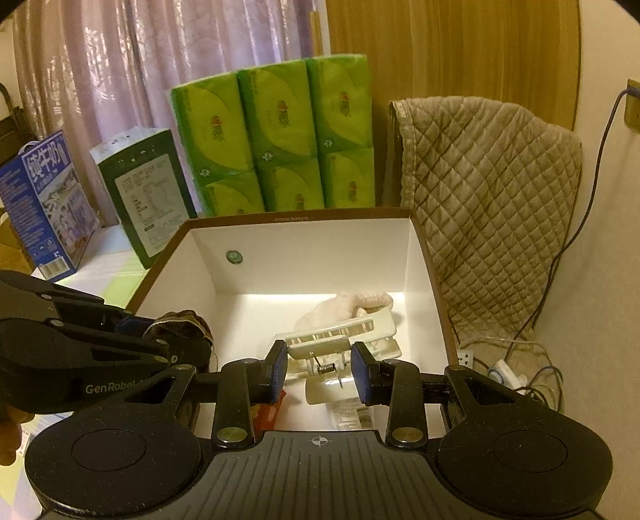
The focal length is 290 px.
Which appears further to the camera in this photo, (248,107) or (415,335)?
(248,107)

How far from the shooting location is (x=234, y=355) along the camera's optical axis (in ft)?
1.03

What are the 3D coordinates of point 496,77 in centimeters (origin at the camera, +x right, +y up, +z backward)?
(30.8, 34.8, -36.8)

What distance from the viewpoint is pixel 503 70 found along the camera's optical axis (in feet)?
1.17

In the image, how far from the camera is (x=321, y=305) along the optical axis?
30.5cm

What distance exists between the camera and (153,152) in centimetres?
37.1

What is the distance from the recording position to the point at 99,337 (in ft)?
0.36

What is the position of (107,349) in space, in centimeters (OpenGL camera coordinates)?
(-9.2, -3.1, -10.3)

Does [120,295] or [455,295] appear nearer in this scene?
[120,295]

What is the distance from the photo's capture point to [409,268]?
0.30 m

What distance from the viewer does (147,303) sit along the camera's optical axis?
0.24 m

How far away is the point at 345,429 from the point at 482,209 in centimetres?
44.7

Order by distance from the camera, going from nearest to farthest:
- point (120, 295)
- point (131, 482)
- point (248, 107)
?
point (131, 482) < point (248, 107) < point (120, 295)

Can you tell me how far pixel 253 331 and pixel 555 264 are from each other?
0.65 metres

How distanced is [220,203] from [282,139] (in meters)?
0.12

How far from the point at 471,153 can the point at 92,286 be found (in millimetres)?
705

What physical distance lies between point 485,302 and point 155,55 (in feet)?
5.18

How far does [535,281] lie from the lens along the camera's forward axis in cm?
55.1

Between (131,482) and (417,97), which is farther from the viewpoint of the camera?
(417,97)

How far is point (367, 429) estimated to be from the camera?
0.22m

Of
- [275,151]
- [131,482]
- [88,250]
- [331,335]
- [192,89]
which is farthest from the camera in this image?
[88,250]

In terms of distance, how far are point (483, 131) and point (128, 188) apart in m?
0.57

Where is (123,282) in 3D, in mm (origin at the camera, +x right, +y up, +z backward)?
(-336, -9, -434)
